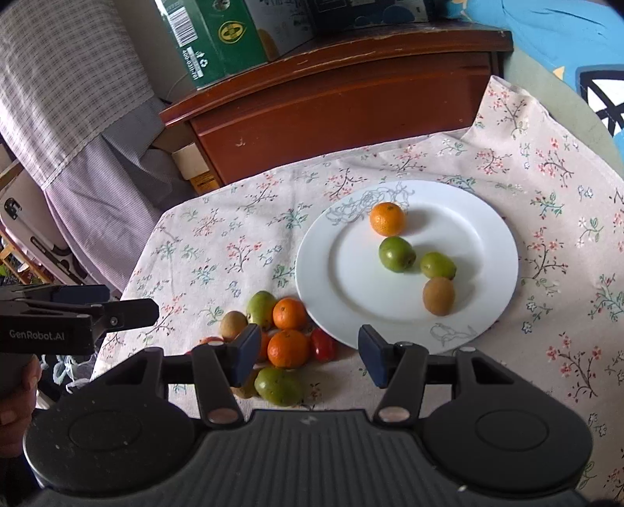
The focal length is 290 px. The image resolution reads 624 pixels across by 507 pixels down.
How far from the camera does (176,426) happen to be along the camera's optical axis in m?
0.049

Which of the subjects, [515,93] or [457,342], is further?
[515,93]

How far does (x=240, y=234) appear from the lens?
0.359 m

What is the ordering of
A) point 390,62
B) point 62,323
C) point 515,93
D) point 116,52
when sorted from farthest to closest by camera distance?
point 116,52 > point 390,62 > point 515,93 > point 62,323

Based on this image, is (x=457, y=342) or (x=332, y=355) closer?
(x=457, y=342)

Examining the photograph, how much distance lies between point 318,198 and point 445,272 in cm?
19.3

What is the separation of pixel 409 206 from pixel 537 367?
20.1 cm

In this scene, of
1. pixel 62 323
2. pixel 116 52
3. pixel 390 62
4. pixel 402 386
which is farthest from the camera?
pixel 116 52

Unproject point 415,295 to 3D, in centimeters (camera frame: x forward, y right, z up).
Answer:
(22.1, 8.6, -2.7)

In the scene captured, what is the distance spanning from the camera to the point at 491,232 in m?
0.226

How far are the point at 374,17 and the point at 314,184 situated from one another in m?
0.367

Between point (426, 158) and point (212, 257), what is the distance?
0.300m

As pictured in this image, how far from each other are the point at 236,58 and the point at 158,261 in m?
0.294

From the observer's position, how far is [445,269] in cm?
20.7

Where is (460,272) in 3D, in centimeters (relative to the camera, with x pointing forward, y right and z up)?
(22.0, 12.7, -0.8)

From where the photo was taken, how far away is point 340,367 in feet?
0.678

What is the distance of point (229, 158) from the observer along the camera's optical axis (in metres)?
0.403

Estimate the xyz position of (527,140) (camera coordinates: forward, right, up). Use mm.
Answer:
(245, 255, 142)

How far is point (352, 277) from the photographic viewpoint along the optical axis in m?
0.254

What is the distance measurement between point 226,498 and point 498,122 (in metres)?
0.405

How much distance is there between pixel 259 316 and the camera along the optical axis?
0.788 ft

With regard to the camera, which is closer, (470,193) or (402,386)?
(402,386)

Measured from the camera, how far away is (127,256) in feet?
1.948
